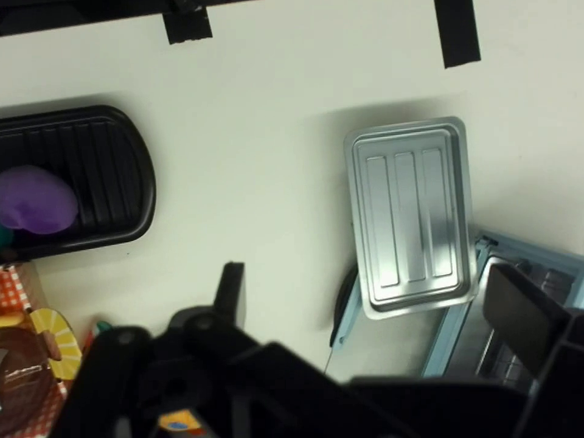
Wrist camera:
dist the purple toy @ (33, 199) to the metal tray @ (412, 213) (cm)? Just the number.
41.7

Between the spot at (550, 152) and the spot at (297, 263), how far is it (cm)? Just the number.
37.1

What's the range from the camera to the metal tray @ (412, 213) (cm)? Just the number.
53.9

